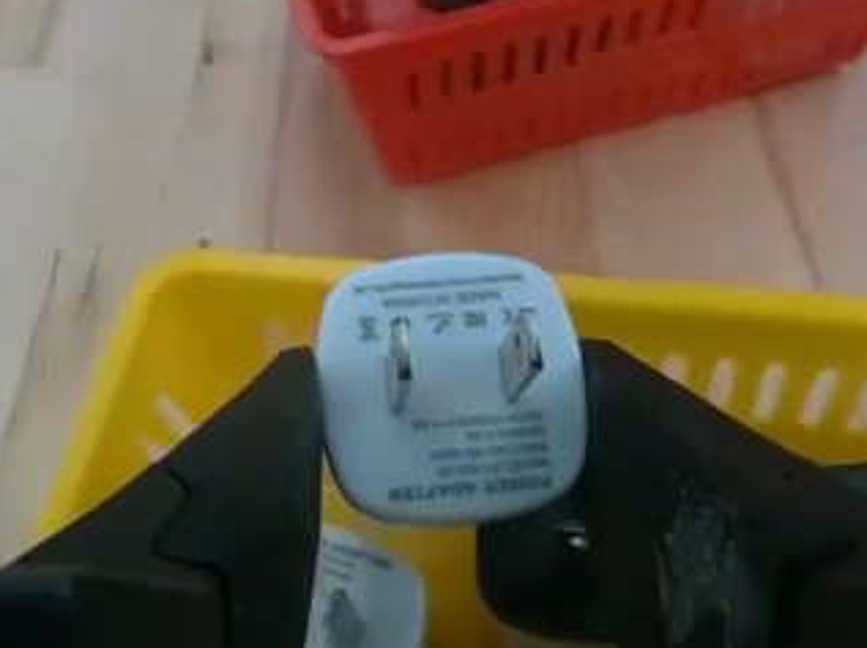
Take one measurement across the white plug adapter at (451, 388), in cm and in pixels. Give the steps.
Actual size: about 3.0 cm
Edges: (451, 255), (451, 523)
Size in pixels = 523 - 255 = 268 px
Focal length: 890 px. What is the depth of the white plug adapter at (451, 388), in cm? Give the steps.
Distance from the camera = focal length * actual size / size in pixels = 890 * 3.0 / 268 = 10.0 cm
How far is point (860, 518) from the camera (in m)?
0.064
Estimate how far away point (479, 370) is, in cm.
9.9
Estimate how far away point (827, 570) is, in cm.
5.7
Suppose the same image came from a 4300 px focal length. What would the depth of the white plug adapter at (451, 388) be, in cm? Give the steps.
Distance from the camera = focal length * actual size / size in pixels = 4300 * 3.0 / 268 = 48.1 cm
